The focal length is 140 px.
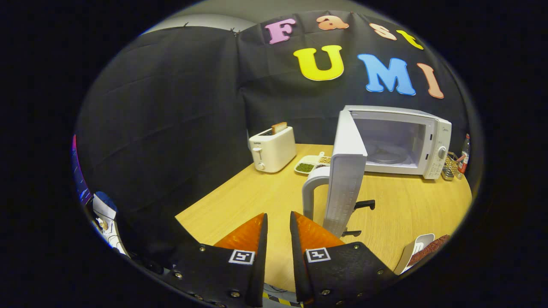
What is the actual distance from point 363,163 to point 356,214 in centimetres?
27.9

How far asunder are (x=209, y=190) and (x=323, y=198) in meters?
0.733

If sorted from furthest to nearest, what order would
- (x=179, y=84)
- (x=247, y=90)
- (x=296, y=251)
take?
(x=247, y=90) > (x=179, y=84) > (x=296, y=251)

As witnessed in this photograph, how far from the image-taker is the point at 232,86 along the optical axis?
804mm

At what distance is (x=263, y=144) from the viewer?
509 millimetres

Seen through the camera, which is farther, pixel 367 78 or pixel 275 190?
pixel 367 78

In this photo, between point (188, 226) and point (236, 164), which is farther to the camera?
point (236, 164)

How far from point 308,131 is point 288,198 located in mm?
589

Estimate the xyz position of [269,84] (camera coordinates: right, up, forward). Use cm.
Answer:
(-6.0, 58.0, 81.7)

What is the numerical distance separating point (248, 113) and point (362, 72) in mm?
838

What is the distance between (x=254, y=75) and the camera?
0.812 metres

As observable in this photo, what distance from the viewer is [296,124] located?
873 mm

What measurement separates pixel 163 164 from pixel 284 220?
0.677 metres

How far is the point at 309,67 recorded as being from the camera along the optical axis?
2.207 feet

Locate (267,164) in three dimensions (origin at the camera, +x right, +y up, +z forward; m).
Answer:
(-0.040, -0.022, 0.551)

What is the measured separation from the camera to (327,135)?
2.685 ft

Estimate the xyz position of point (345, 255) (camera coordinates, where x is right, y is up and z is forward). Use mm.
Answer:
(40, -65, 56)

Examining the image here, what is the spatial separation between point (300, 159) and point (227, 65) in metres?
0.877

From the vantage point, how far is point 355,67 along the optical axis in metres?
0.540

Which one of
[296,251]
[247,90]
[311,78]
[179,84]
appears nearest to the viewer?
[296,251]

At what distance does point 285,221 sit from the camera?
1.053 feet

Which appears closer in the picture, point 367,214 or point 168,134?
point 367,214

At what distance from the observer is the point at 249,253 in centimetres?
6.6
